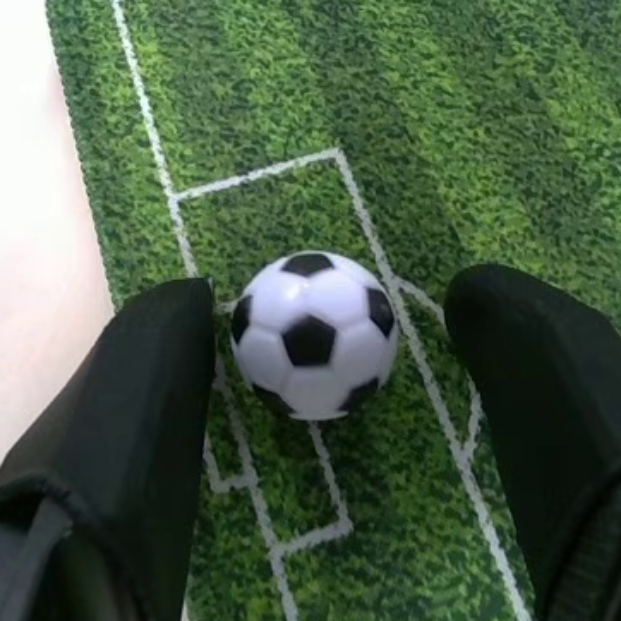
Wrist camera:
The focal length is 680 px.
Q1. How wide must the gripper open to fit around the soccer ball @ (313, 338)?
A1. 0.9 in

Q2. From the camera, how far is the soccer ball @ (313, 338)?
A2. 3.5 in

